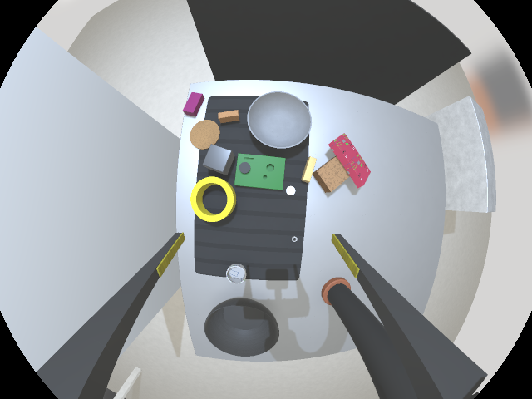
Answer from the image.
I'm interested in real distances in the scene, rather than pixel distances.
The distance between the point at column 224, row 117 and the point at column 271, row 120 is 12.3 cm.
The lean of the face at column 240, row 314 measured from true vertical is 90°.
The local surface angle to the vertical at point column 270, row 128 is 89°.
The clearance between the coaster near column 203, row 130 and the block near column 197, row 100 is 2.3 cm.
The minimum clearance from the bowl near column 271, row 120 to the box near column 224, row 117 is 3.0 cm.
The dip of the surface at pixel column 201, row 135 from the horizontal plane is 0°.
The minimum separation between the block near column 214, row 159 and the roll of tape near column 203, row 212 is 1.4 cm.
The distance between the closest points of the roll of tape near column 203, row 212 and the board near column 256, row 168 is 0.7 cm.
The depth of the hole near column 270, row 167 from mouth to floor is 1.1 cm.
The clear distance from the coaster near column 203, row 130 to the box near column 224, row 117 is 1.0 cm.
